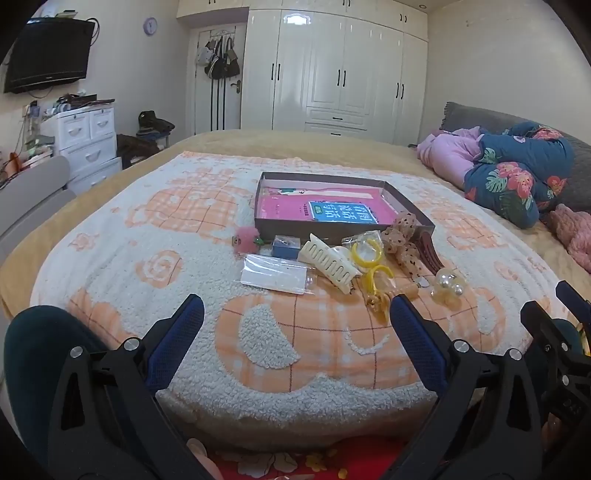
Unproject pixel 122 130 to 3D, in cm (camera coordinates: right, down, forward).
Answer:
(-164.0, -98.8, 152.2)

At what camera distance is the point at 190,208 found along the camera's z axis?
38.8cm

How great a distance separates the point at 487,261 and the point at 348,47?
290.5cm

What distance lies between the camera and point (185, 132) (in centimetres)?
292.3

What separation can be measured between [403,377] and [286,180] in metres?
0.440

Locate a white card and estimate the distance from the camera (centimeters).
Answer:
(275,274), 24.4 centimeters

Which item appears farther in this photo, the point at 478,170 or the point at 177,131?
the point at 177,131

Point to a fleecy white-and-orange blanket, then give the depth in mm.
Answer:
(176, 221), 345 mm

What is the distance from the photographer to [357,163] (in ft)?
2.727

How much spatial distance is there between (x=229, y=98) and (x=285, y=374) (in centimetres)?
338.6

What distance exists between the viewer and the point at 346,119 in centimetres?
251.4

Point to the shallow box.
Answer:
(342,201)

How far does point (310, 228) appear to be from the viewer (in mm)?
314

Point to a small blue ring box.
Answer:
[285,249]

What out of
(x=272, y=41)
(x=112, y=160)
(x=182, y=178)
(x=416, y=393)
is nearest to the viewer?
(x=416, y=393)

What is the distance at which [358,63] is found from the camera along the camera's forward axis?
212.5 cm

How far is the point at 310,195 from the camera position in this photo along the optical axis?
1.593 feet

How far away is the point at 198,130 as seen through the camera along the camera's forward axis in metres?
2.983

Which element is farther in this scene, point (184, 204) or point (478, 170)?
point (478, 170)

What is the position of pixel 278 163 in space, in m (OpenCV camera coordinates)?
(-0.053, -0.230, 0.701)
